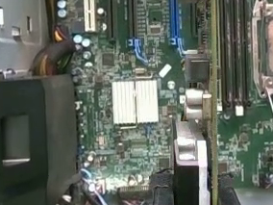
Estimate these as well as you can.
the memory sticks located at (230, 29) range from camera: 36.5 cm
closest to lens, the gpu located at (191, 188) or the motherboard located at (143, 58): the gpu
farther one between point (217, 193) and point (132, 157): point (132, 157)
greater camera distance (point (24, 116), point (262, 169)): point (262, 169)
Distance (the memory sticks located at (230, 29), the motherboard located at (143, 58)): 9.0 cm
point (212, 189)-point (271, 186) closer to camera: point (212, 189)
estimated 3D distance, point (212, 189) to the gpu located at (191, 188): 0.7 cm
